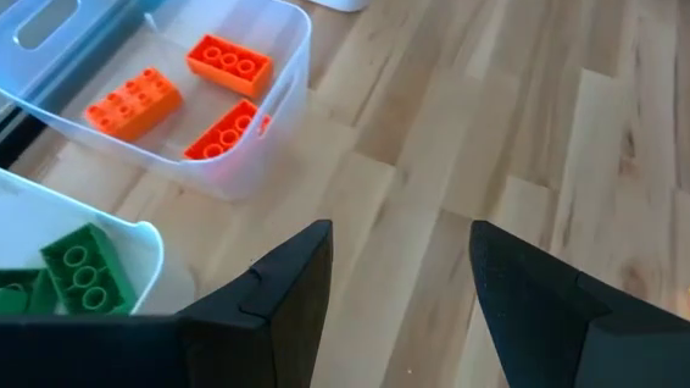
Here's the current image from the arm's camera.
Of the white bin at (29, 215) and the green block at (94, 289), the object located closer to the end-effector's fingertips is the green block.
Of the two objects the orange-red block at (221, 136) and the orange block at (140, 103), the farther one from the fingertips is the orange block.
